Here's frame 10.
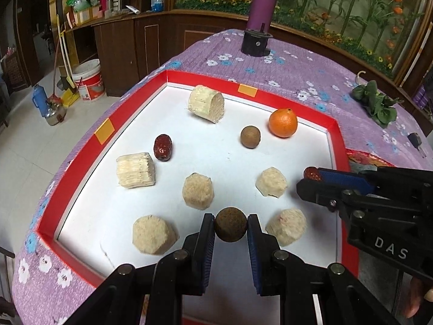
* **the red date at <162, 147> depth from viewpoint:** 16 centimetres.
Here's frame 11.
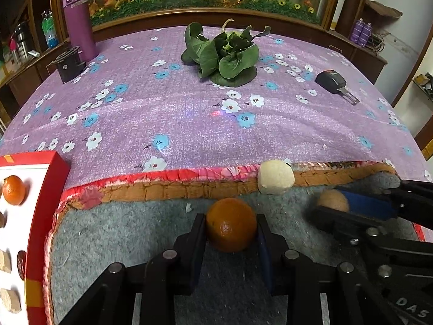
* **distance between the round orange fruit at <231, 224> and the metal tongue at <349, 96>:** 31 centimetres.
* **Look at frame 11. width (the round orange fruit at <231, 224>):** 3 centimetres.
